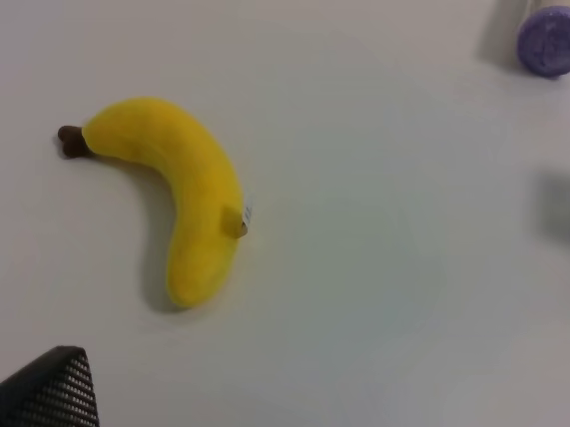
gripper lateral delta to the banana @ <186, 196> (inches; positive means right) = -3.0
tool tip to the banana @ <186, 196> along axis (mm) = 225
